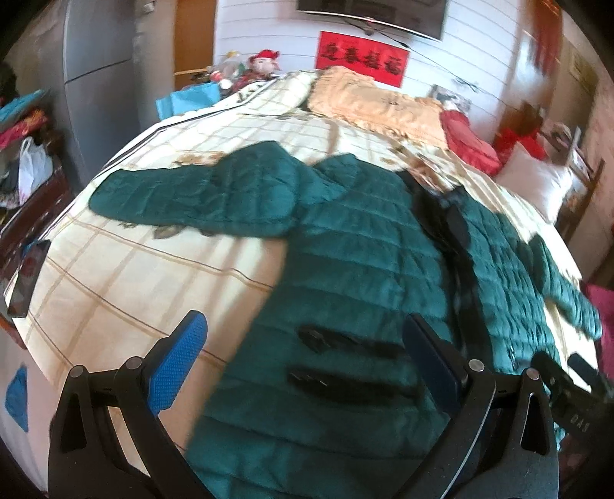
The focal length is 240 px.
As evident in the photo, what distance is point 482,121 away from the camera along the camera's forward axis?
0.939 meters

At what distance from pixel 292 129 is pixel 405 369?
76.8cm

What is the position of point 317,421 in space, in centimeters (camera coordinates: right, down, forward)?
(1.1, 12.6, 14.1)

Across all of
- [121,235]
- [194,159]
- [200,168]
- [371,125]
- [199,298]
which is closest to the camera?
[199,298]

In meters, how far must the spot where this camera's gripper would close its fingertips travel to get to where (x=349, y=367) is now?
0.091

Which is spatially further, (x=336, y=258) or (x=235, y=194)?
(x=235, y=194)

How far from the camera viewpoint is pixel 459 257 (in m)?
0.283

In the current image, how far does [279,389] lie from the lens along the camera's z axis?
0.158 m

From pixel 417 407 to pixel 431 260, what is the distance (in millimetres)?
201

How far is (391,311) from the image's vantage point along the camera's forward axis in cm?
23.2

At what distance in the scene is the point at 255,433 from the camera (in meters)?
0.127

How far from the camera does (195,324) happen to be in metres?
0.094

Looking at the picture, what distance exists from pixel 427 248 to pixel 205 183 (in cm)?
33.9

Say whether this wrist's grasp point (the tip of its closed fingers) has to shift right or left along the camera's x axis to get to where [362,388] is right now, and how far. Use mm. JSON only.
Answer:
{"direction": "right", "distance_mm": 48}

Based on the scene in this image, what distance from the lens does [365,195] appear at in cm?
37.8

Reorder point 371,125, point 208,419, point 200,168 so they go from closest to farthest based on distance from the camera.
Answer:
point 208,419 < point 200,168 < point 371,125

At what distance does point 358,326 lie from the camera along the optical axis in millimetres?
214

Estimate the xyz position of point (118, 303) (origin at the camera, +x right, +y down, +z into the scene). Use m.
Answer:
(-0.201, 0.056, 0.195)

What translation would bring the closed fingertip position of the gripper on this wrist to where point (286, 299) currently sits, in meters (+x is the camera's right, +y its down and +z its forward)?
(-0.016, 0.011, 0.092)

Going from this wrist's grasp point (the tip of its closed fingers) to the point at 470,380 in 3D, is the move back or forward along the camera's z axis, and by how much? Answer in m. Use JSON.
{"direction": "back", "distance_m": 0.075}

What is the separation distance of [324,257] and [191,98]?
3.253ft

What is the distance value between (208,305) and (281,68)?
4.587ft

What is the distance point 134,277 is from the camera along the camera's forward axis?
0.223 m

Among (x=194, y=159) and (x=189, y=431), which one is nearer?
(x=189, y=431)

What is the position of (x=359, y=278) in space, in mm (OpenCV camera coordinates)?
(63, 30, 258)

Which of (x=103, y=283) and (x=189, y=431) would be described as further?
(x=103, y=283)

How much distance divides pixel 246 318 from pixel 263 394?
8.5 centimetres
